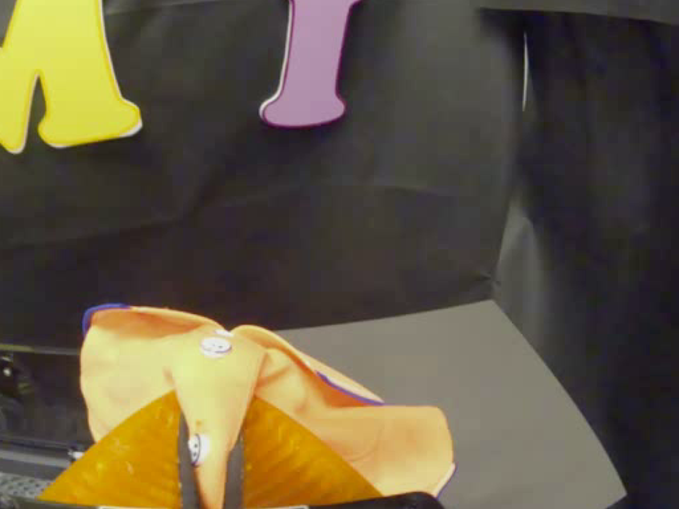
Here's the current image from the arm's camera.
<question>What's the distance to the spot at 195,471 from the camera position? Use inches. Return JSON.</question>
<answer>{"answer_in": 3.7}</answer>
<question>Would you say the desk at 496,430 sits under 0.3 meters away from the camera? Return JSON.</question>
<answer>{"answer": false}</answer>
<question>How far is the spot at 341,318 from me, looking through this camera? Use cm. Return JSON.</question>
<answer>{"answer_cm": 83.9}</answer>
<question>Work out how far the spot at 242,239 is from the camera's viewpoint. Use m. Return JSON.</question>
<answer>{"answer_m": 0.686}</answer>
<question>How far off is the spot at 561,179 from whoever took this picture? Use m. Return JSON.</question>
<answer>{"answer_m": 0.631}</answer>
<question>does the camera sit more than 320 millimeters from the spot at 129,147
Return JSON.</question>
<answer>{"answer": true}</answer>
